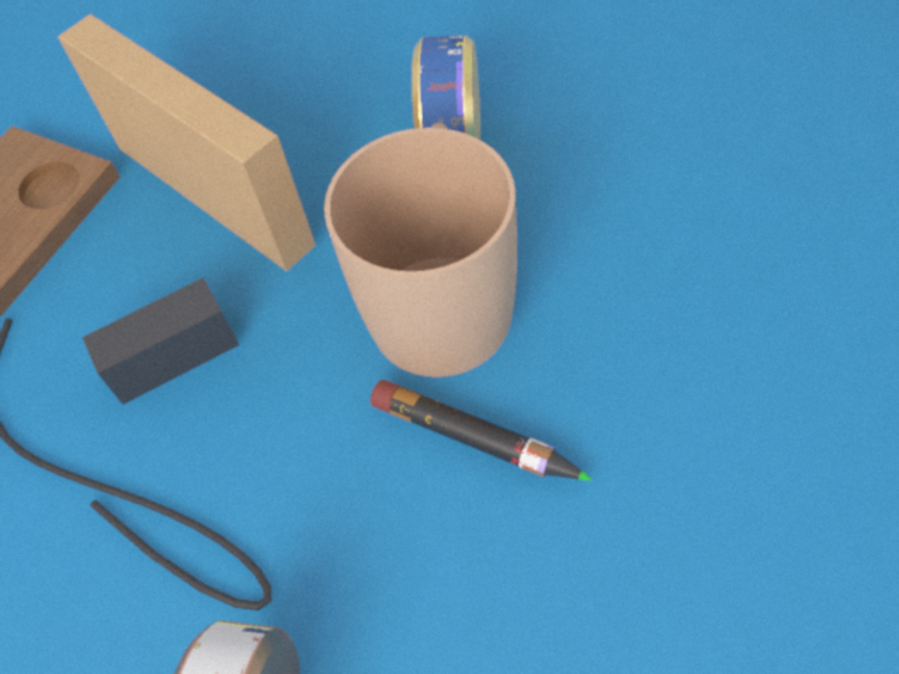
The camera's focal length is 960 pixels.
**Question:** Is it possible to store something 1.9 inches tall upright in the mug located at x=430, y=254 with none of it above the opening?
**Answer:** yep

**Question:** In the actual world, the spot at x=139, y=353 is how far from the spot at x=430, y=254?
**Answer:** 7.0 inches

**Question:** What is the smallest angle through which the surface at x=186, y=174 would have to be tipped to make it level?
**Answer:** 90 degrees

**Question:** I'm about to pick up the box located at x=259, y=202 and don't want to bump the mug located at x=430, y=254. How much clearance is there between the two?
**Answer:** 2.0 inches

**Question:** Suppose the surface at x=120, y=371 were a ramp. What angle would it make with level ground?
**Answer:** 89 degrees

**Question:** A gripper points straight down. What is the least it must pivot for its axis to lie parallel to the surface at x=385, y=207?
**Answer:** 2 degrees

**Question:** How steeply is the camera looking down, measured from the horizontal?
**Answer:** 57 degrees

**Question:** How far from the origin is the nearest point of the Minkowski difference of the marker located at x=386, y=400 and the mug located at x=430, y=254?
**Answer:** 0.5 inches

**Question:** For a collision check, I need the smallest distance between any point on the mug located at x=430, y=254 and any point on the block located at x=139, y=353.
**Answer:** 3.0 inches

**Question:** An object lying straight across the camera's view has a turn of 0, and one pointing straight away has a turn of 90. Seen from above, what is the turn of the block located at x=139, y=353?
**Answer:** 30 degrees

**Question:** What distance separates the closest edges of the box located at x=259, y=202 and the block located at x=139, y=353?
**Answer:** 1.8 inches

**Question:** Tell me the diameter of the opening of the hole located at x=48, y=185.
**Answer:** 1.6 inches

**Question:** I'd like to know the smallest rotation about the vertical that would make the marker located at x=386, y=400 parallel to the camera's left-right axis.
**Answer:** 27 degrees

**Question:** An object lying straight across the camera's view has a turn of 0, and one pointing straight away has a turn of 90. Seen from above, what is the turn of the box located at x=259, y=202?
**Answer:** 42 degrees

